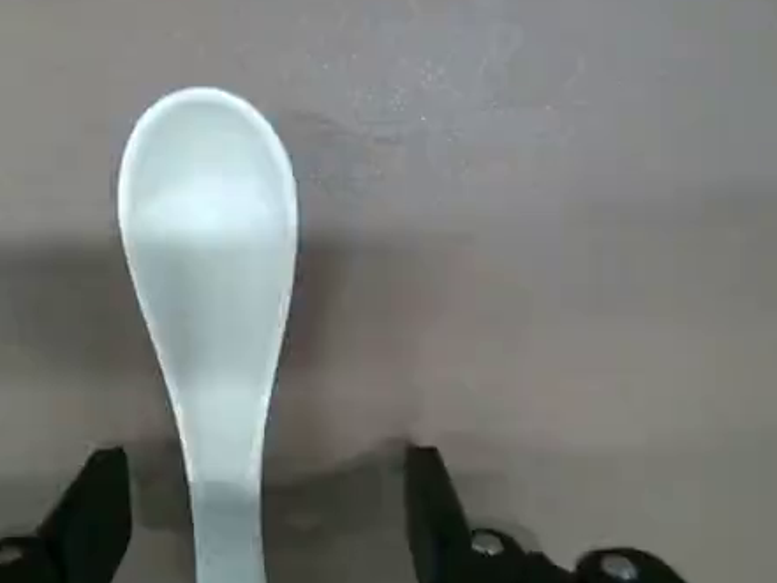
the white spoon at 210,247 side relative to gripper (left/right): left
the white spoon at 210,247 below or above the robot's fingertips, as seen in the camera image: above
